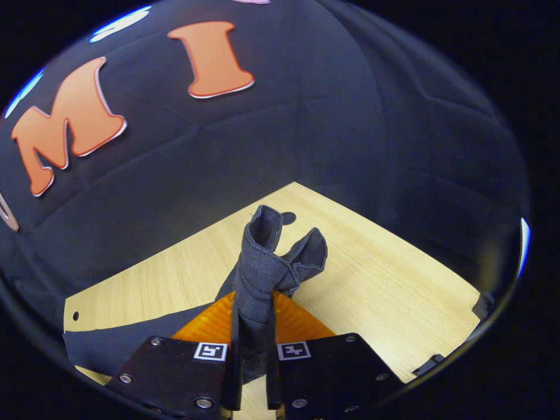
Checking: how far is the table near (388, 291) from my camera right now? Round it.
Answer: It's about 28 centimetres away.
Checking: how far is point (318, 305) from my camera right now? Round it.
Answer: It's about 29 centimetres away.
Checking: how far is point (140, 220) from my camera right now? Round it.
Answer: It's about 41 centimetres away.
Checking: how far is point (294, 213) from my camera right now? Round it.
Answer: It's about 53 centimetres away.
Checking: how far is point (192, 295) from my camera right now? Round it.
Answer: It's about 34 centimetres away.
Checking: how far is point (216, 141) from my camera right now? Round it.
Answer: It's about 42 centimetres away.
